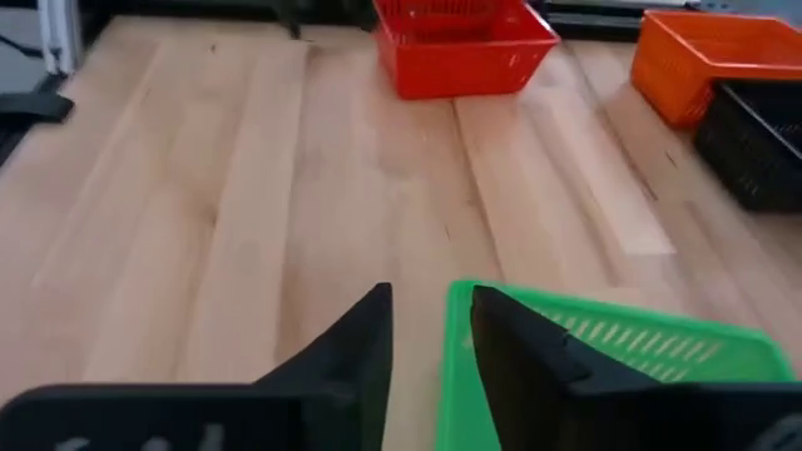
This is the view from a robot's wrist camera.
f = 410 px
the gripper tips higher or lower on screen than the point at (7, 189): Lower.
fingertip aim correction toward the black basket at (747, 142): Right by 258 millimeters, up by 9 millimeters.
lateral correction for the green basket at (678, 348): Right.
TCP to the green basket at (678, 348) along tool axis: 66 millimeters.
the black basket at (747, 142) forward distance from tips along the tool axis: 219 millimeters.
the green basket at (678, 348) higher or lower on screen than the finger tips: Lower.
